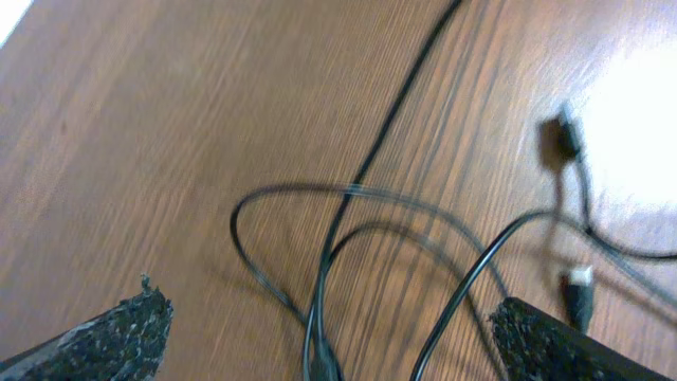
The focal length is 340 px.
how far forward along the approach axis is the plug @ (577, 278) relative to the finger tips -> 0.062 m
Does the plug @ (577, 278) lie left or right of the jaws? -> right
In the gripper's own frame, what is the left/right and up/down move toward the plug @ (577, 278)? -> right by 0.119 m and down by 0.041 m
